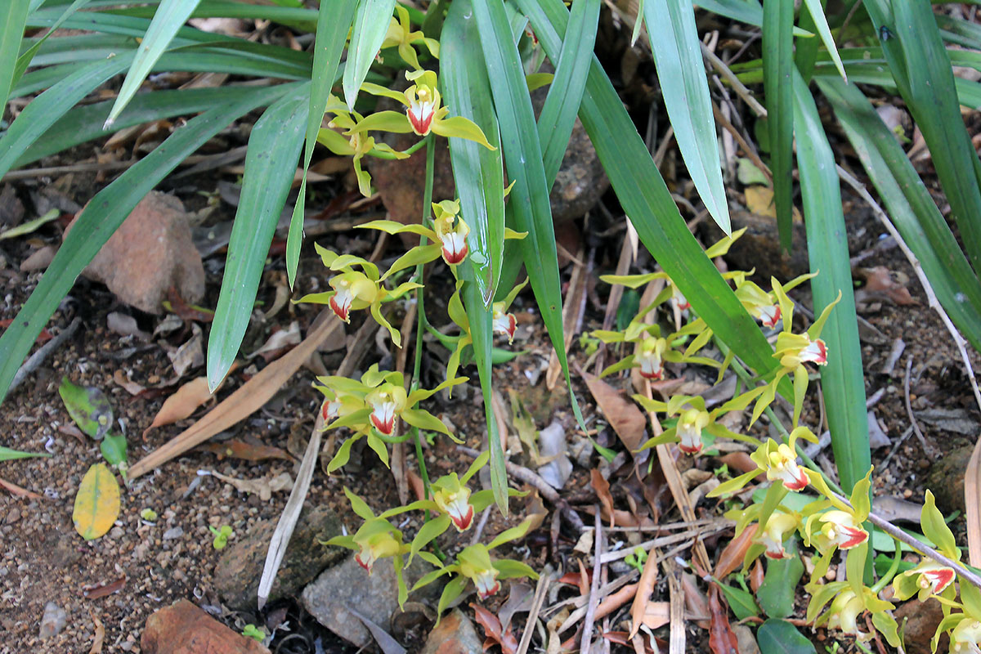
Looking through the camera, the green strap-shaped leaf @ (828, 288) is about 53.5 cm away.
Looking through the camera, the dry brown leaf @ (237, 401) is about 60.5 cm away.
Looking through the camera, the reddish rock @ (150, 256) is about 62.5 cm away.
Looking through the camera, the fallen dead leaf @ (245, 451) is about 59.9 cm away.
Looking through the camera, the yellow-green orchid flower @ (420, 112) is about 45.4 cm away.
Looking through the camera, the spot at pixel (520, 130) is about 47.1 cm away.
